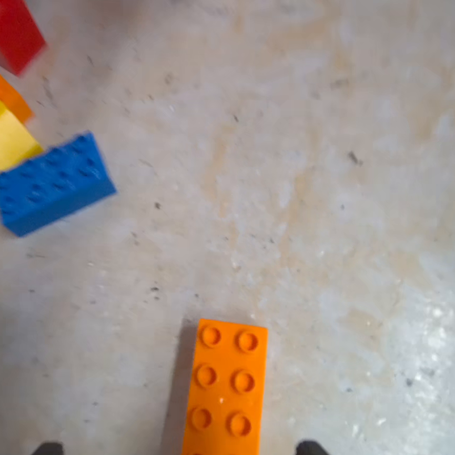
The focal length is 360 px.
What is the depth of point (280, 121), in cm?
21.3
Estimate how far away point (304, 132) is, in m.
0.209
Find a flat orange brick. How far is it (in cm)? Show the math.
Pixel: (223, 407)
Opposite edges: (187, 402), (261, 412)
Apparent size = sqrt((261 - 187)^2 + (412 - 402)^2) = 75 px
Actual size ≈ 3.1 cm
Depth = focal length * actual size / apparent size = 360 * 3.1 / 75 = 14.9 cm
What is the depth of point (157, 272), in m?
0.194
